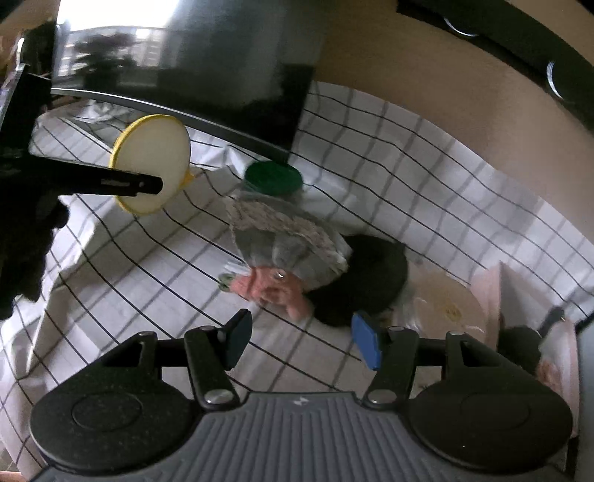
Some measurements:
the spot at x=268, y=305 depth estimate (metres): 0.27
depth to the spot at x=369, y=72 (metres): 0.31
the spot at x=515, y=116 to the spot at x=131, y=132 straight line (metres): 0.44
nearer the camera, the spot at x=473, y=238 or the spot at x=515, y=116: spot at x=515, y=116
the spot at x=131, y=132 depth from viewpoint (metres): 0.18
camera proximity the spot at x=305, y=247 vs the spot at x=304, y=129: spot at x=305, y=247
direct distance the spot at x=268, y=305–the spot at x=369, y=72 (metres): 0.33
